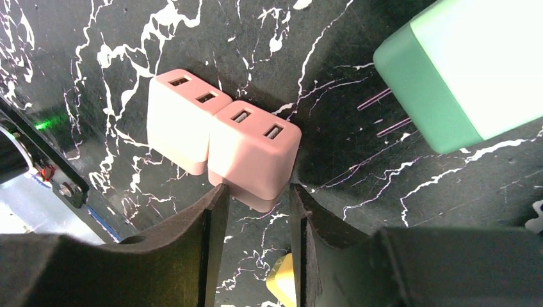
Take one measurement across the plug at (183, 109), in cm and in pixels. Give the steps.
Physical size ≈ 4.8 cm
Endpoints: (165, 156), (196, 77)
Size in pixels = sqrt((196 - 165)^2 + (156 - 77)^2) = 85 px
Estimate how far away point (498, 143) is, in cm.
10.2
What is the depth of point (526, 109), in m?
0.072
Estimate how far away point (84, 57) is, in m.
0.198
